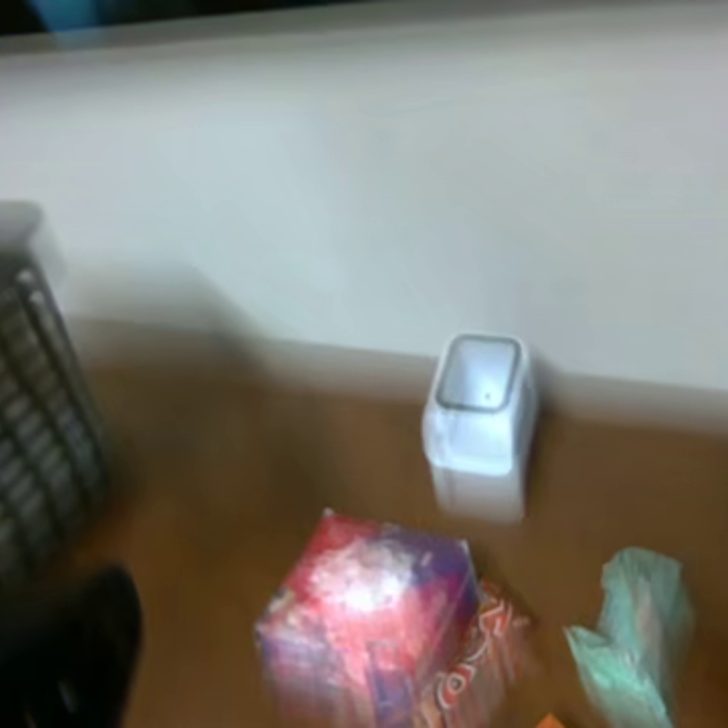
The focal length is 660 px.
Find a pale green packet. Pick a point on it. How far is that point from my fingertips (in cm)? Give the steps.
Where the fingertips would meet: pixel (449, 602), depth ≈ 9.5 cm
Pale green packet: pixel (629, 654), depth ≈ 44.4 cm
Ahead = object depth - fingertip depth = 44.4 - 9.5 = 34.9 cm
Right of the fingertips ≈ 12.2 cm
Down from the fingertips ≈ 16.4 cm
Straight-line distance = √(ahead² + right² + down²) = √(34.9² + 12.2² + 16.4²) = 40.4 cm
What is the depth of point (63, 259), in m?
0.90
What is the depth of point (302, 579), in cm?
51.9
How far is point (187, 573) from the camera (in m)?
0.62
